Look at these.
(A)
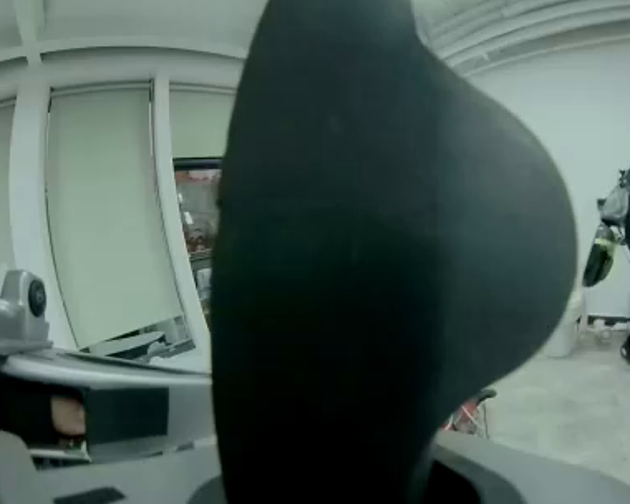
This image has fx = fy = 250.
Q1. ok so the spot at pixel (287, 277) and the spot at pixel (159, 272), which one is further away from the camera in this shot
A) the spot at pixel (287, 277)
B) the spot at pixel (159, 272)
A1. B

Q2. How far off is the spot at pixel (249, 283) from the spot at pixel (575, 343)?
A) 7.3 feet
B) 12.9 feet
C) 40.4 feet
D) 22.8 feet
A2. A

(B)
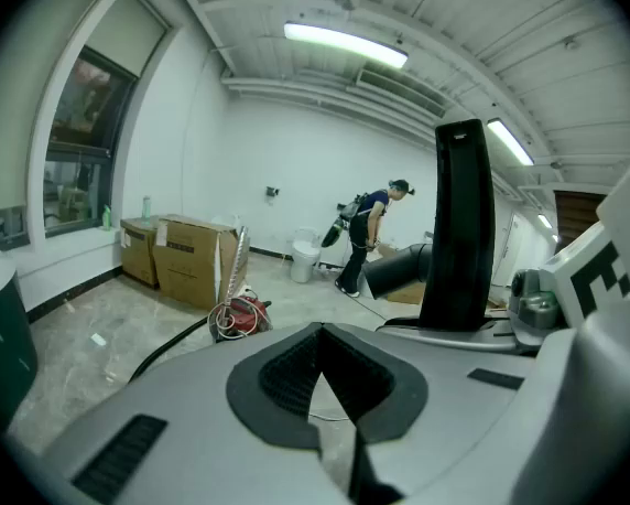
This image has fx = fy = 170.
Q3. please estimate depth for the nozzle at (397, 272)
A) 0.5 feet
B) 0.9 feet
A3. A

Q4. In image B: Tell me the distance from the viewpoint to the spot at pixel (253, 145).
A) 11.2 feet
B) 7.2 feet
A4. B

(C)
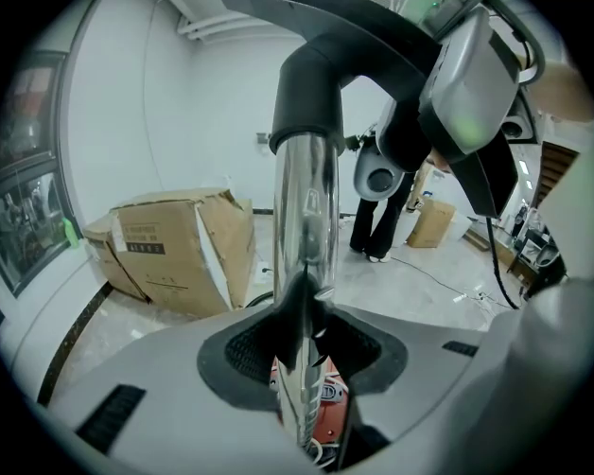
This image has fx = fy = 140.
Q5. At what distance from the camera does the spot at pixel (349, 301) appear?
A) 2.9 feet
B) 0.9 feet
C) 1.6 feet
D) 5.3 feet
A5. A

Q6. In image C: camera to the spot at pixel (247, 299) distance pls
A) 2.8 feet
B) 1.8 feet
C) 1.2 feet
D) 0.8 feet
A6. A

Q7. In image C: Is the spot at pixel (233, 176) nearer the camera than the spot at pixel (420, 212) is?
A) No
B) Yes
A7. A

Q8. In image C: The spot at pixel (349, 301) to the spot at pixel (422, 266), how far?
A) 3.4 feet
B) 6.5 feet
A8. A

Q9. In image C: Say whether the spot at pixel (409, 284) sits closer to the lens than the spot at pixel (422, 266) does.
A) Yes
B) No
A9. A

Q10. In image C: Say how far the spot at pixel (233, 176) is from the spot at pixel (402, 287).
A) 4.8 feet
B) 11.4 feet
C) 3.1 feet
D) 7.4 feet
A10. D

